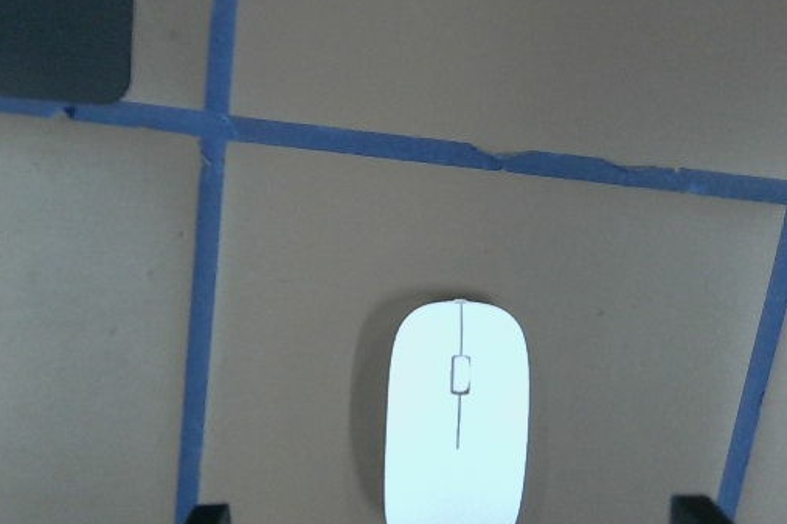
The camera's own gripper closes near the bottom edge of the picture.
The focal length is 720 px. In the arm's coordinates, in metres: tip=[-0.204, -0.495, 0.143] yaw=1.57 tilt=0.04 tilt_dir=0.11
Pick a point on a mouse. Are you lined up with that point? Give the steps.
Mouse: at (460, 383)
Spot straight below the gripper: (421, 348)
Offset right in the image ≈ 0.015 m
Offset up in the image ≈ -0.014 m
Image right, in the arm's axes = (cos(yaw), sin(yaw)) = (cos(1.57), sin(1.57)) = (0.001, 1.000)
Image up, in the arm's axes = (-sin(yaw), cos(yaw)) = (-1.000, 0.001)
Move = offset right × image right + offset up × image up = 0.015 × (0.001, 1.000) + (-0.014) × (-1.000, 0.001) = (0.014, 0.015) m
Target = tip + move = (-0.204, -0.495) + (0.014, 0.015) = (-0.190, -0.480) m
Length of the move = √(0.014² + 0.015²) = 0.021 m
Lined up (within 0.02 m)? 0.021 ≥ 0.02, so no
